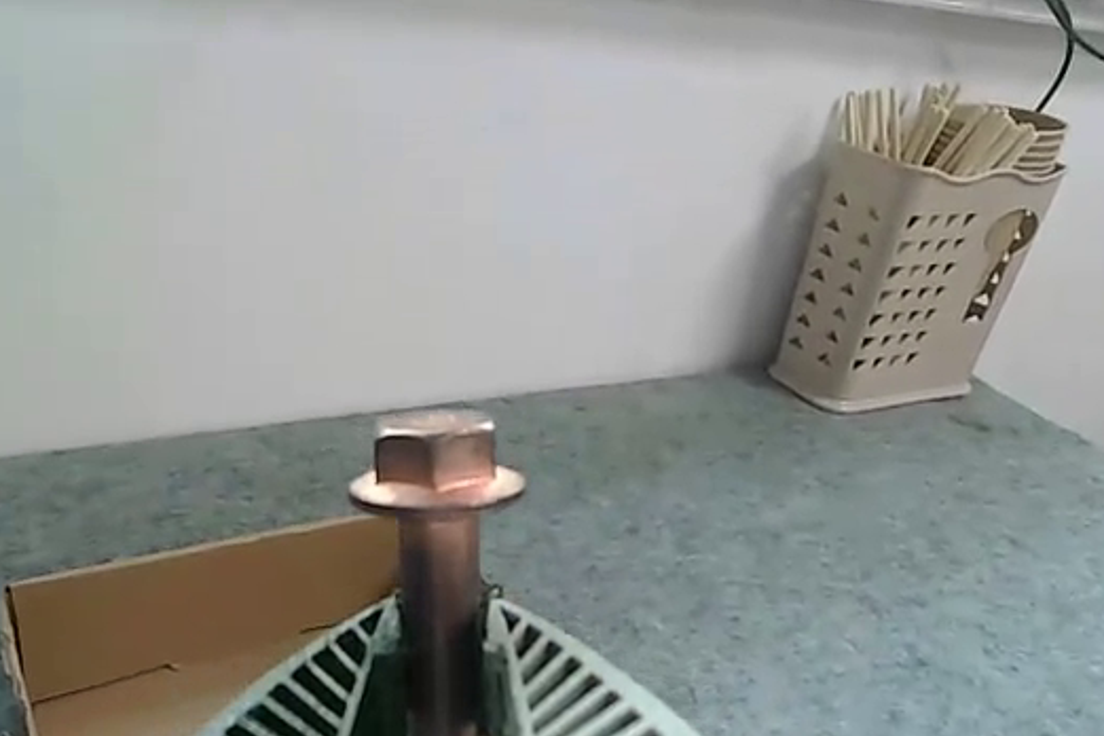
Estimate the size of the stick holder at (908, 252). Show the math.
Real size ≈ 15.3 cm
Edges: (878, 407), (945, 175)
Size in pixels = √((945 - 878)² + (407 - 175)²) = 241 px
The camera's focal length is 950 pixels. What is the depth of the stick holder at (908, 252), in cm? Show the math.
Depth = focal length × real size / size in pixels = 950 × 15.3 / 241 = 60.3 cm
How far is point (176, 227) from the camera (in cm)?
44.2
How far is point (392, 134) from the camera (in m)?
0.466
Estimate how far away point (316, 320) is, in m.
0.499
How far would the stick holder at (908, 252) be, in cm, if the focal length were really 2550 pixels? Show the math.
Depth = focal length × real size / size in pixels = 2550 × 15.3 / 241 = 161.9 cm
